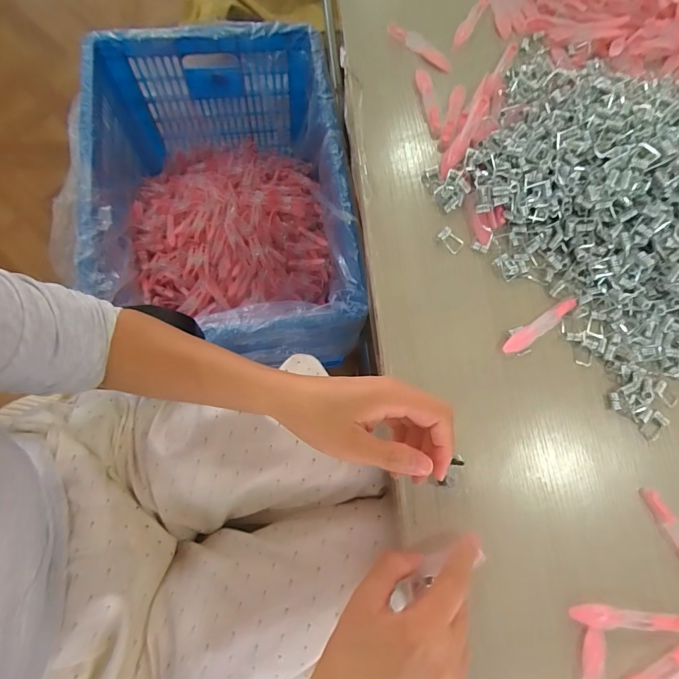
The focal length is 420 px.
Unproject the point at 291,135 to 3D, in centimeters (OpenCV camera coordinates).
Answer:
(-13.3, -56.0, 115.0)

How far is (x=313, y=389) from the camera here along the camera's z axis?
275 millimetres

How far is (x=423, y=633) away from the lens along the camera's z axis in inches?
9.16

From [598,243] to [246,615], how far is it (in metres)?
0.433

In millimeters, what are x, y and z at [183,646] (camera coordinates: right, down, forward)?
(-135, 265, 361)

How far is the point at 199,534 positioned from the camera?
48.3 cm

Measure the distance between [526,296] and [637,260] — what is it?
0.303 feet

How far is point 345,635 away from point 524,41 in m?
0.567

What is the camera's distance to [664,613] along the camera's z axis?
29.7 centimetres

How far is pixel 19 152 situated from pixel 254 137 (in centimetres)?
73.4

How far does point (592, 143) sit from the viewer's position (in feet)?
1.181

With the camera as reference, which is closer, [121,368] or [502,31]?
[121,368]

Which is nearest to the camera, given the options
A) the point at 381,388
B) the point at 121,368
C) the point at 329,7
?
the point at 381,388

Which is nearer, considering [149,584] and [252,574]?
[252,574]

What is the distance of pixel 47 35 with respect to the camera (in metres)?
1.408

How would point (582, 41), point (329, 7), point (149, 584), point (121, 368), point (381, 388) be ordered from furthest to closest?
point (329, 7)
point (582, 41)
point (149, 584)
point (121, 368)
point (381, 388)

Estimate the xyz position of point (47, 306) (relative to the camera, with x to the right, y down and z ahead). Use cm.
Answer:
(-20.4, -2.3, 29.3)

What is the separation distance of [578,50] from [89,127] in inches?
31.86

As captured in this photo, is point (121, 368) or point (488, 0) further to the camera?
point (488, 0)

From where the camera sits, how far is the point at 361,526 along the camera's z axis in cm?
35.0

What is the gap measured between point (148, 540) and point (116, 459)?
88 mm

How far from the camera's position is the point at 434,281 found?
0.365 metres

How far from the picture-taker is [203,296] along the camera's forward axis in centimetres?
84.5
